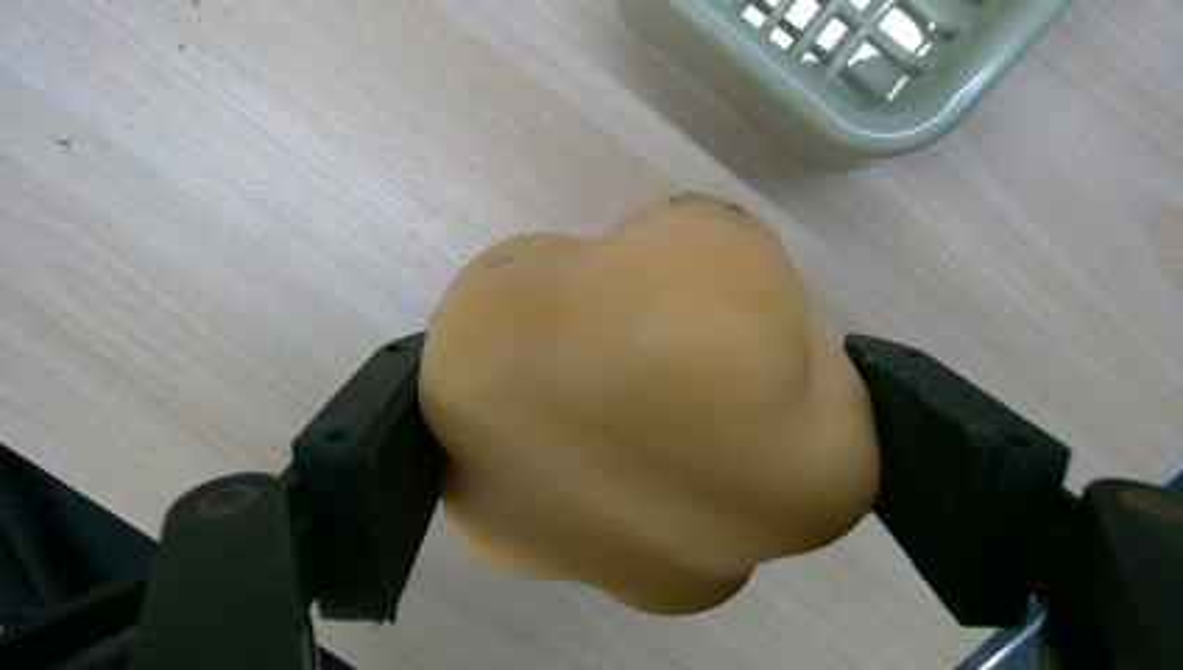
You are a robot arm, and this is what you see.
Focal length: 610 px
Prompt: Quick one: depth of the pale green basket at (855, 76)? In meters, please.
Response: 0.147m

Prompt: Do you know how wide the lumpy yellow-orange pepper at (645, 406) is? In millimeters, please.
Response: 59mm

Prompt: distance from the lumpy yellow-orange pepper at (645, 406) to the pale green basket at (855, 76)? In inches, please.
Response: 4.7in

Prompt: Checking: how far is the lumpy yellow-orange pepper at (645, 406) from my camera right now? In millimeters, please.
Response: 69mm

